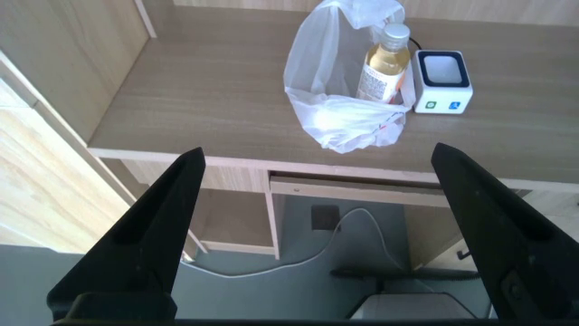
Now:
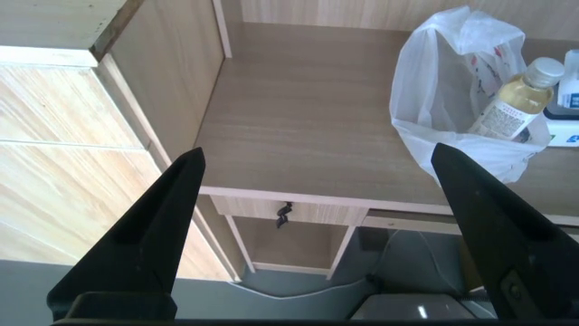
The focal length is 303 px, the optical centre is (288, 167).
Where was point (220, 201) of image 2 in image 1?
[133, 167]
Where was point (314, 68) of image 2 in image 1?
[232, 46]
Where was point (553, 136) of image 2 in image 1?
[435, 102]
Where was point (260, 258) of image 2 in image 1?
[208, 237]
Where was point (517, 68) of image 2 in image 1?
hidden
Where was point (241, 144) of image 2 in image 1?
[148, 113]
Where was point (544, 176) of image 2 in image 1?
[426, 139]
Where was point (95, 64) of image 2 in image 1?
out of view
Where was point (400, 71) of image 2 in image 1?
[299, 45]
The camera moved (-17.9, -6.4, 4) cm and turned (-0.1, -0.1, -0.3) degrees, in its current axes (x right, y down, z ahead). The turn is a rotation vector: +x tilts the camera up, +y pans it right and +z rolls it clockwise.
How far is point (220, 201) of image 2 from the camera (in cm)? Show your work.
Match in image 1: (133, 167)
Lens distortion: small
Without the rotation = (133, 167) rotated by (0.1, 0.1, 0.3) degrees = (134, 166)
Parallax in x = 134 - 220 = -86 px
Pixels from centre = 134 - 288 = -154 px
Depth = (focal length * move right - pixels from centre * move ahead) / parallax = (303 * (-17.9) - (-154) * 4) / (-86) = (-5423.7 - (-616)) / (-86) = -4807.7 / (-86) = 55.9 cm
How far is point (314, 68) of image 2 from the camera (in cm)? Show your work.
Match in image 1: (232, 46)
Lens distortion: small
Without the rotation = (232, 46) rotated by (0.1, 0.1, 0.3) degrees = (233, 45)
Parallax in x = 233 - 314 = -81 px
Pixels from centre = 233 - 288 = -55 px
Depth = (focal length * move right - pixels from centre * move ahead) / parallax = (303 * (-17.9) - (-55) * 4) / (-81) = (-5423.7 - (-220)) / (-81) = -5203.7 / (-81) = 64.2 cm
